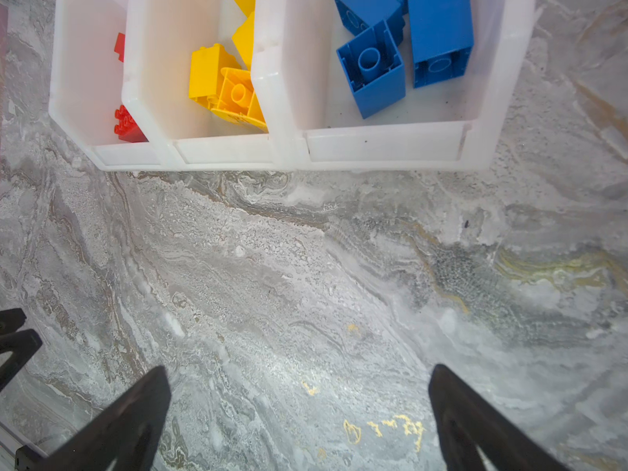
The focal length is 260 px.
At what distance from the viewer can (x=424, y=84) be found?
0.19m

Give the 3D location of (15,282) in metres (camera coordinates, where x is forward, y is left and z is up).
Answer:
(0.409, 0.497, -0.073)

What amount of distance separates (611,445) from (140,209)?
41.7 centimetres

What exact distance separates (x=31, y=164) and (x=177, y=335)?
1.279 feet

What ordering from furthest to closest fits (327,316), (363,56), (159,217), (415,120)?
(159,217) > (327,316) > (415,120) > (363,56)

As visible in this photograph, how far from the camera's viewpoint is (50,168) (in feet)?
1.22

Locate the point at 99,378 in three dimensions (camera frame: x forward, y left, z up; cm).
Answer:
(32.4, 27.5, -17.1)

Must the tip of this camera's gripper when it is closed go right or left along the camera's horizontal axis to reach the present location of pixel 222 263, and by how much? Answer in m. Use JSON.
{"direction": "left", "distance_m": 0.083}

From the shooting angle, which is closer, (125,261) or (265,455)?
(265,455)

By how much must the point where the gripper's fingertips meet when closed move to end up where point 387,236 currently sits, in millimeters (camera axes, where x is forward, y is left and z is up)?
(105, -61, 48)

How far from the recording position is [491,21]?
125 millimetres

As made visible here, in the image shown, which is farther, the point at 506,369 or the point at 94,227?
the point at 94,227

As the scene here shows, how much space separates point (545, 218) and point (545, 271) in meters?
0.03

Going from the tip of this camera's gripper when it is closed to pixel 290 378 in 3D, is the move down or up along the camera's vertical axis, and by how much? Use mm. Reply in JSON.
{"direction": "down", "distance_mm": 65}

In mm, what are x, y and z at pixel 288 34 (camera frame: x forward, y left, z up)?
(147, 15, 107)

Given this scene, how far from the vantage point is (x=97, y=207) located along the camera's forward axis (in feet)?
1.08

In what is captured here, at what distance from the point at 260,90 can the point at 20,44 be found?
1.905 feet

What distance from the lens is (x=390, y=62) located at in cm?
17.1

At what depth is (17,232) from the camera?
0.41 metres

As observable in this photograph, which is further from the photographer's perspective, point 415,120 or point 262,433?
point 262,433

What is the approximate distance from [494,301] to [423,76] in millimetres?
145

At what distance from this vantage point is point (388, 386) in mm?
200

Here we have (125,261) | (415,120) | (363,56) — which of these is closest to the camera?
(363,56)

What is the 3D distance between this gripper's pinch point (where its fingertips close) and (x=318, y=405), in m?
0.15

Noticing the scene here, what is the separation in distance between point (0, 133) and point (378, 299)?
0.69 meters

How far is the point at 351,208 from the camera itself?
0.688ft

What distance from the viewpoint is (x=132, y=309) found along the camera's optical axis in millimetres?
303
